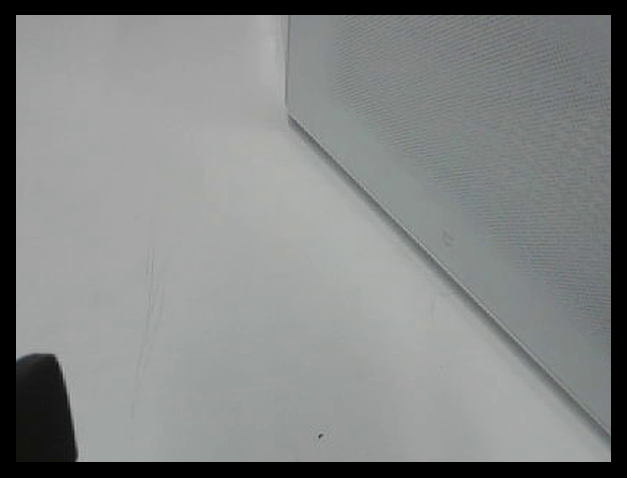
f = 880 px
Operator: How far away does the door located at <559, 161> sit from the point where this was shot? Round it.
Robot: about 16 inches
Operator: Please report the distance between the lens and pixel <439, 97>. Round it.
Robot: about 19 inches
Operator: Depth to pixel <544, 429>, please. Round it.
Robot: about 19 inches
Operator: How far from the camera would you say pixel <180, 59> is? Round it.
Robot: about 27 inches
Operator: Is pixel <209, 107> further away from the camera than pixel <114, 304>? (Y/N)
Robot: Y
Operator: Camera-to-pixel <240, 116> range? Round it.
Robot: about 26 inches
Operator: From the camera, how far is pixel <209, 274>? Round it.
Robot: about 22 inches
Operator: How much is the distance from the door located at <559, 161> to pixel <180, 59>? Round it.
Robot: about 15 inches
